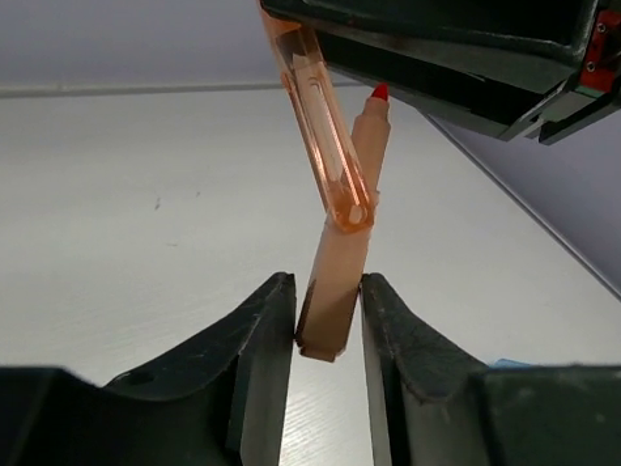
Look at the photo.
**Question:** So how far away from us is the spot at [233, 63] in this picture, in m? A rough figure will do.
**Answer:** 0.71 m

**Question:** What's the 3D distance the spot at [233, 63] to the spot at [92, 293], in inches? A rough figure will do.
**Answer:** 17 in

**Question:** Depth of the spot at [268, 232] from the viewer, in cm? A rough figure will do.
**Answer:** 51 cm

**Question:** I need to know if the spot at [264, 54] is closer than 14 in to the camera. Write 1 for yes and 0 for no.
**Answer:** 0

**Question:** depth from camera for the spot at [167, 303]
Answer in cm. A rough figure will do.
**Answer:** 42 cm

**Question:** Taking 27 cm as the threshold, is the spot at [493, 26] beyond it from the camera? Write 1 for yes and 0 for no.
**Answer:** 0

